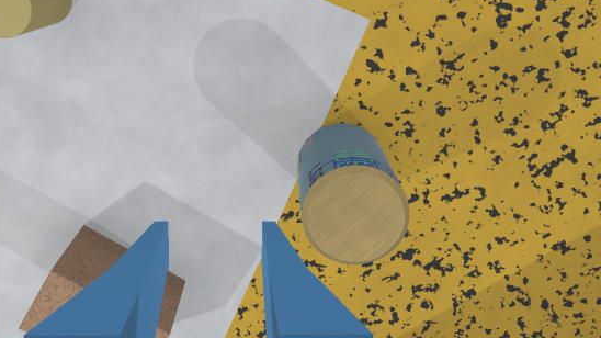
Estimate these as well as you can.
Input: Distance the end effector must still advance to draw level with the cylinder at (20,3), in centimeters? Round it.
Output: 28cm.
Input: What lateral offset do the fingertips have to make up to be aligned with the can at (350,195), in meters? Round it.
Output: 0.08m to the right.
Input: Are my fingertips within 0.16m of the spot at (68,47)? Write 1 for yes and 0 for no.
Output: 0
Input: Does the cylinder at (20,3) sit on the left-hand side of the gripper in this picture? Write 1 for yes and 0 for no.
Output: 1
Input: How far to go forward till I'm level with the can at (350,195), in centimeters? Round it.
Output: 24cm.
